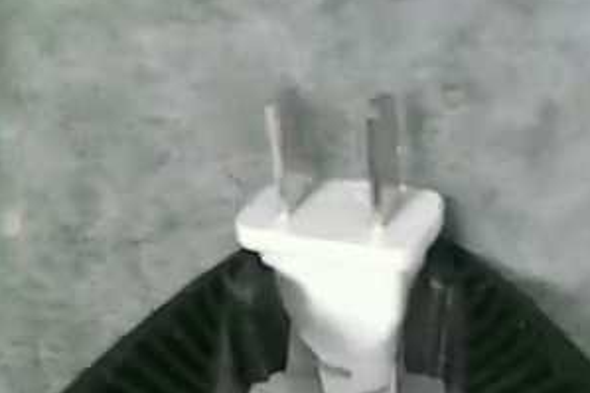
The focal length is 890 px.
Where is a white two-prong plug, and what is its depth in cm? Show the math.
Location: (346, 243)
Endpoints: (238, 241), (414, 279)
Size in pixels = √((414 − 238)² + (279 − 241)²) = 180 px
Real size ≈ 2.4 cm
Depth = focal length × real size ÷ size in pixels = 890 × 2.4 ÷ 180 = 11.9 cm
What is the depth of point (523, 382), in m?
0.100
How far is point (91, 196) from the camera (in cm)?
14.4
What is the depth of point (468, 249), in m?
0.135
